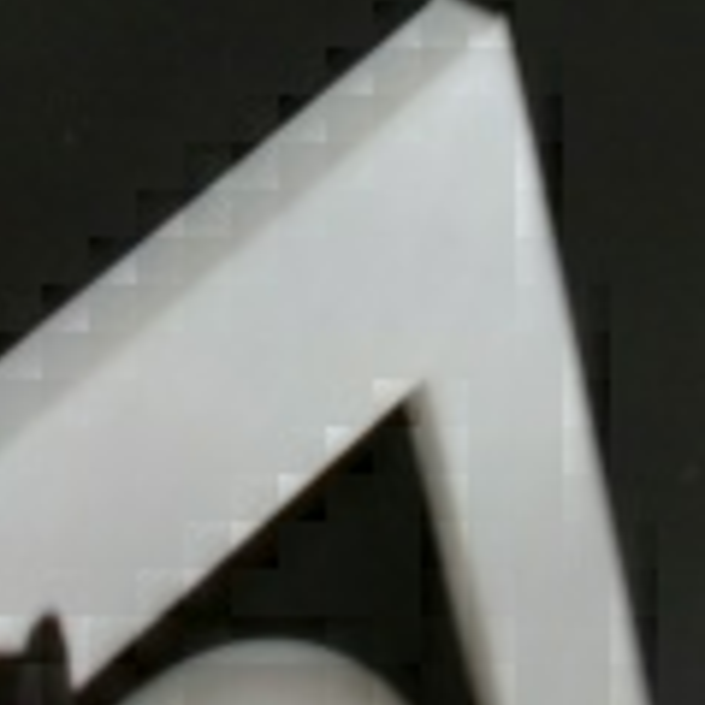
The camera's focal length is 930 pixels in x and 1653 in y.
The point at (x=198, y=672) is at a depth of 14.8 cm.
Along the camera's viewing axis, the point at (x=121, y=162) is 14.5 cm out.
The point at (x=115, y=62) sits 14.2 cm from the camera.
